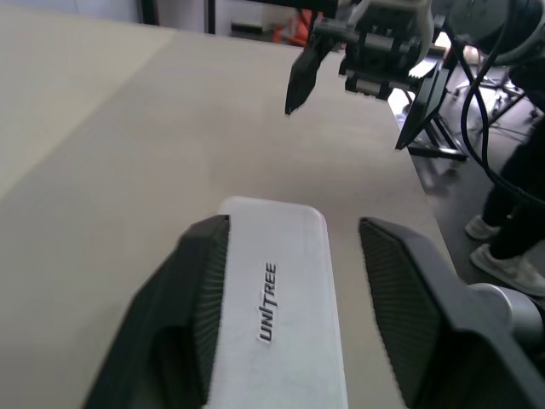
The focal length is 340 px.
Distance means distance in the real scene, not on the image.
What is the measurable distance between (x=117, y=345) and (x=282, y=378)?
0.157 meters

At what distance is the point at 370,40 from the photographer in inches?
10.56

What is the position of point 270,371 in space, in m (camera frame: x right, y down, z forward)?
(0.000, 0.098, 0.198)

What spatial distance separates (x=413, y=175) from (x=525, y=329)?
0.208 m

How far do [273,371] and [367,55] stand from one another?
24.9 cm

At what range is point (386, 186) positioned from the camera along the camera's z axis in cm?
38.2

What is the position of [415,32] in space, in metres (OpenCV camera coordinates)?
(0.112, -0.136, 0.258)

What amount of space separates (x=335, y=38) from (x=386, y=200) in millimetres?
174

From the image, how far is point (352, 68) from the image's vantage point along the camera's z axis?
28.9 cm

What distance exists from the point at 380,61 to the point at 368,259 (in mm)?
232

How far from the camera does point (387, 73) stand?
27.9 cm

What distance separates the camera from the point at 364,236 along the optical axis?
0.100m

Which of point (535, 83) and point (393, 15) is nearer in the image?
point (393, 15)

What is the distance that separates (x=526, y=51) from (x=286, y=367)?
1.165 feet

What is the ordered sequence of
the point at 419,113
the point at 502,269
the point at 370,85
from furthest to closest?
the point at 502,269 > the point at 370,85 > the point at 419,113

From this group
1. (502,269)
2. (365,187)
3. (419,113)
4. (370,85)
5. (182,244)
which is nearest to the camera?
(182,244)

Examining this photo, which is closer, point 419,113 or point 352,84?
point 419,113

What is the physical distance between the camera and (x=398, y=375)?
77mm

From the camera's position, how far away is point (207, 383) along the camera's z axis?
0.243ft

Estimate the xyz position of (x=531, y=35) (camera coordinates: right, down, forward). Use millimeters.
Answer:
(244, -160, 308)

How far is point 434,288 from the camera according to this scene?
0.064 m

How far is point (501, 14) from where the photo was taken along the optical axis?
0.985ft

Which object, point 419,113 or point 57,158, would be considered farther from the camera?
point 57,158
